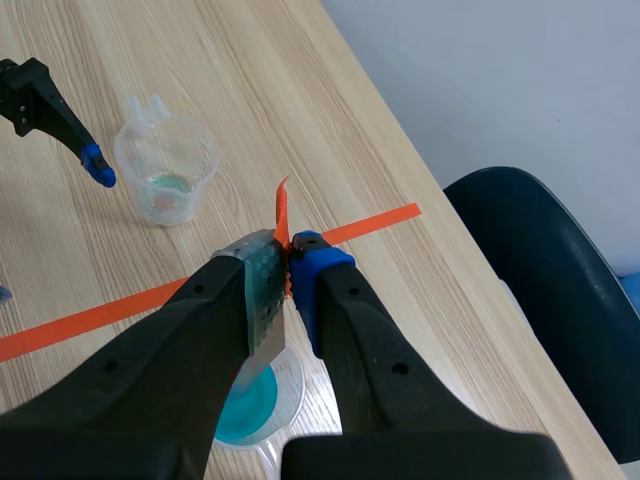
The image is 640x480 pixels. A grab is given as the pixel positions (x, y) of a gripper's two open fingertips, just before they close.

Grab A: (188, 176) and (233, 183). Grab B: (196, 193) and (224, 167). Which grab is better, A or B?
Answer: A

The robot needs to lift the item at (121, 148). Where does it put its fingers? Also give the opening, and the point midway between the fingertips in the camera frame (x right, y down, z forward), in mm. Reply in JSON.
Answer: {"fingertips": [[96, 152], [152, 156]], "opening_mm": 50, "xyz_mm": [-197, -82, 381]}

